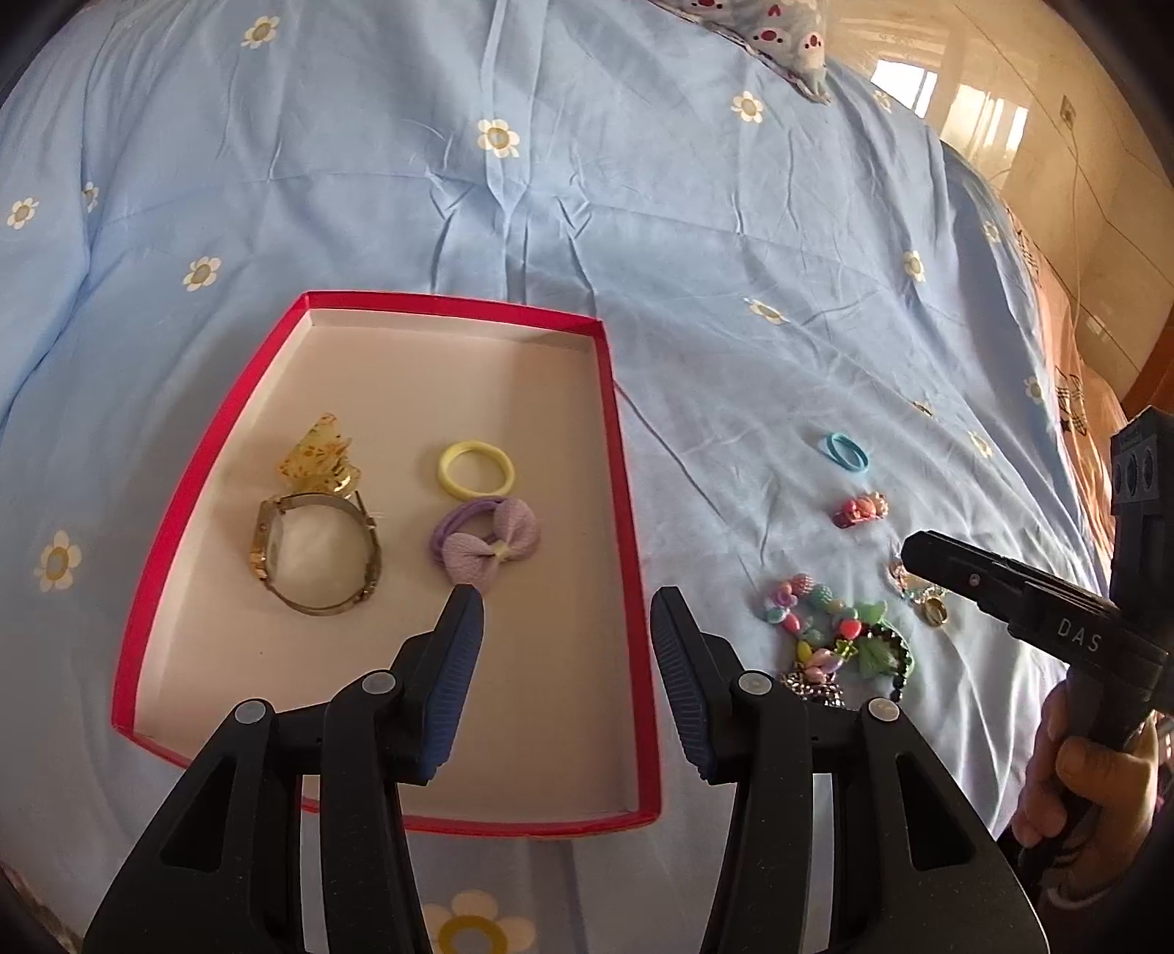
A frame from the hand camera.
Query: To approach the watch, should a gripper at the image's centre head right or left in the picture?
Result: left
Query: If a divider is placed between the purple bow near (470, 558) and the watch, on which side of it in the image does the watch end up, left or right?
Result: left
